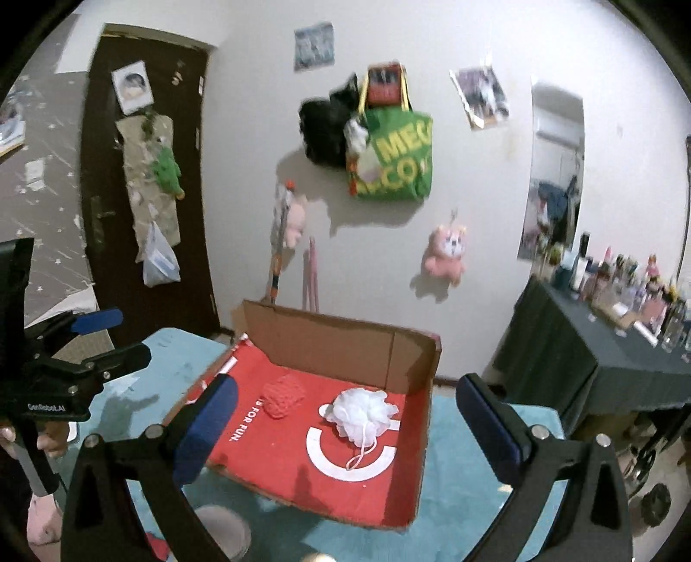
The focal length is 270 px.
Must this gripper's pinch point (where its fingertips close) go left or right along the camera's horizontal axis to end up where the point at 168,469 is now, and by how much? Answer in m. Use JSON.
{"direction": "left", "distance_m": 0.050}

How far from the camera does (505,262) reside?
3.366 feet

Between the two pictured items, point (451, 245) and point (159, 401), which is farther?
point (451, 245)

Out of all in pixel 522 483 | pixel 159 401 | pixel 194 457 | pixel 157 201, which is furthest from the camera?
pixel 157 201

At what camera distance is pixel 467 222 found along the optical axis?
1015 mm

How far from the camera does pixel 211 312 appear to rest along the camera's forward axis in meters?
1.66

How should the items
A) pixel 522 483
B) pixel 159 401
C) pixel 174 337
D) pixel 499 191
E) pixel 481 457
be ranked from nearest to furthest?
pixel 522 483
pixel 481 457
pixel 159 401
pixel 174 337
pixel 499 191

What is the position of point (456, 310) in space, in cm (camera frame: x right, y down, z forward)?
(53.2, 4.7, 119.9)

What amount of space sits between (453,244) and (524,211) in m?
0.38

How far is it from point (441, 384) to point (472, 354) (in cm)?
26.4

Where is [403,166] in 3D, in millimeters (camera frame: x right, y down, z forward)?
(208, -489, 864)

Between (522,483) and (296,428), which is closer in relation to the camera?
(522,483)

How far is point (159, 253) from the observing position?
1.02 metres

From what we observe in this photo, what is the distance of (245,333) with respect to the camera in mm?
469

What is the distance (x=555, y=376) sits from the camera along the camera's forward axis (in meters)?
0.64

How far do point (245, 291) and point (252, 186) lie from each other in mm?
640

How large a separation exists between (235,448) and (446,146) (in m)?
1.18

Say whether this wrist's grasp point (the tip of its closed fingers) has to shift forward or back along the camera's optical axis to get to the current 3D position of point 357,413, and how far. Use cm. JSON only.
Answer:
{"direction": "forward", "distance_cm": 22.0}

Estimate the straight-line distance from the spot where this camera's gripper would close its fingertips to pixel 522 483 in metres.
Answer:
0.10

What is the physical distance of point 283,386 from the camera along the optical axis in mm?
395

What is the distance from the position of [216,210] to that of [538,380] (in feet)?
5.91

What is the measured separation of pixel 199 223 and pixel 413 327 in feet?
4.51

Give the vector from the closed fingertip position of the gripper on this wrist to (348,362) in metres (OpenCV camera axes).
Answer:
(0.003, 0.071, 0.325)

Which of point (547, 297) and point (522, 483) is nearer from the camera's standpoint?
point (522, 483)

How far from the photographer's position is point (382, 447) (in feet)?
1.16

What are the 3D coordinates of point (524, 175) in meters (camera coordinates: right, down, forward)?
(0.754, -0.526, 0.841)

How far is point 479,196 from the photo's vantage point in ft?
3.12
